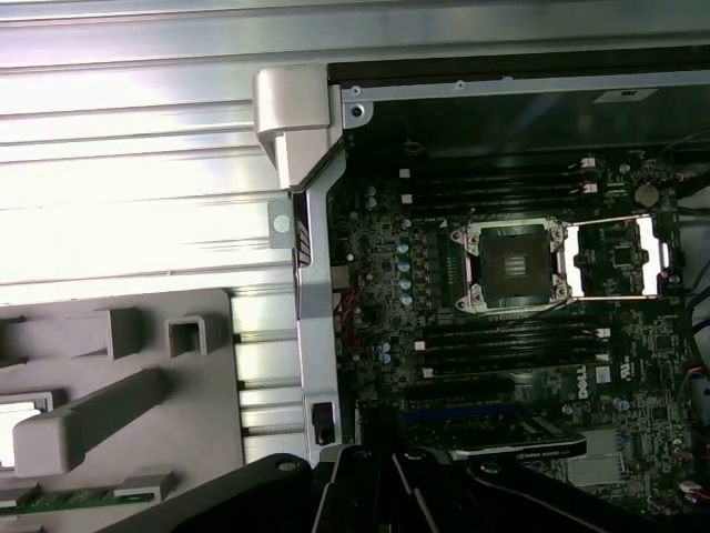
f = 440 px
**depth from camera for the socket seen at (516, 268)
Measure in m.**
0.358 meters

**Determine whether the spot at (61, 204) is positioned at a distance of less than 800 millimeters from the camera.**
Yep

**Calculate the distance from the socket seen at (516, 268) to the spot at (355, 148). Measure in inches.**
6.4 inches

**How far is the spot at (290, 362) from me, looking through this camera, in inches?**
14.6 inches

